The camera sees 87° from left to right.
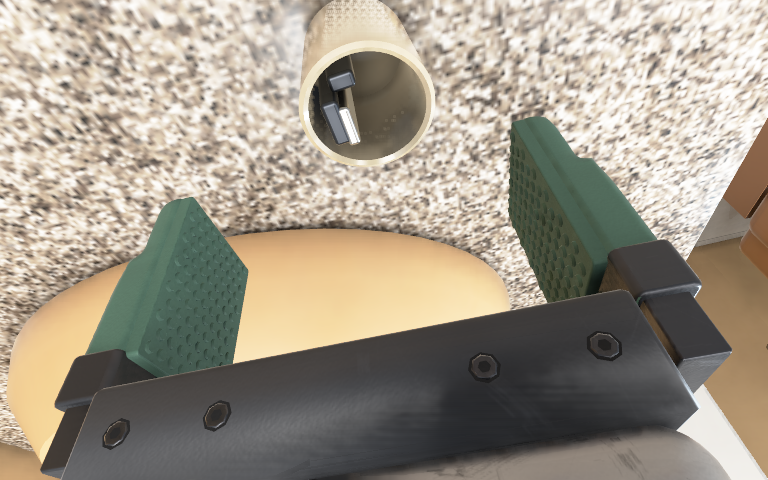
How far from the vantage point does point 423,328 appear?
0.068 metres

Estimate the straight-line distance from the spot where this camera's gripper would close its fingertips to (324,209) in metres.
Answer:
0.177

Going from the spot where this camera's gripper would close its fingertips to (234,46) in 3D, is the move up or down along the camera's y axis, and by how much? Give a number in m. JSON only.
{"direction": "up", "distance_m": 0.090}

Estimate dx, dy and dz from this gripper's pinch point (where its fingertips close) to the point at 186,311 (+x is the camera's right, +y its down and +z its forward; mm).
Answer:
(-45, 30, -25)

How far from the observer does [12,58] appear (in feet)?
0.663

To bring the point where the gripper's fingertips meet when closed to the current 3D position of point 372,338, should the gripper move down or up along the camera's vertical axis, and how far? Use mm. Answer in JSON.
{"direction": "down", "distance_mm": 28}

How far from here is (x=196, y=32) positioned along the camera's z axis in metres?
0.204

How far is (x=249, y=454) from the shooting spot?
0.060m

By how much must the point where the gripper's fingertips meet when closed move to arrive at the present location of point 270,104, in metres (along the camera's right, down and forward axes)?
(-0.060, -0.069, 0.107)

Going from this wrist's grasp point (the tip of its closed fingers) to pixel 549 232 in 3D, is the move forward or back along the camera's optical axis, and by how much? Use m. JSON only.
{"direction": "back", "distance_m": 0.031}

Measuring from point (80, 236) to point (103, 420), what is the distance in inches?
11.18

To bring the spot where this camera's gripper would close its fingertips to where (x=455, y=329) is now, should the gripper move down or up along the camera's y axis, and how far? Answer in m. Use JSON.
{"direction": "down", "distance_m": 0.026}

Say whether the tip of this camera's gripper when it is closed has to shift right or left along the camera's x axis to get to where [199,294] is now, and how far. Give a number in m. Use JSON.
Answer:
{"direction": "left", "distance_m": 0.044}

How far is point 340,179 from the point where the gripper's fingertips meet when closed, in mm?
159

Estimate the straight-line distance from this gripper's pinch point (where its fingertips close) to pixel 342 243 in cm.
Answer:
17.8

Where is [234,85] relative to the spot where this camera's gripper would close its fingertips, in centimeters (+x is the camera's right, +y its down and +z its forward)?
(-7.7, -7.6, 9.6)

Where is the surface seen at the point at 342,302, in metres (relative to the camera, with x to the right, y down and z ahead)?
(-0.030, 0.045, 0.291)

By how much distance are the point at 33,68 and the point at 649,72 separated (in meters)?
0.351

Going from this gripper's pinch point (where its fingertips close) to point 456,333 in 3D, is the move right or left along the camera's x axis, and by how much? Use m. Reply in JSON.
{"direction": "right", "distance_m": 0.019}

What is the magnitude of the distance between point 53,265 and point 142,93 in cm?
17.9
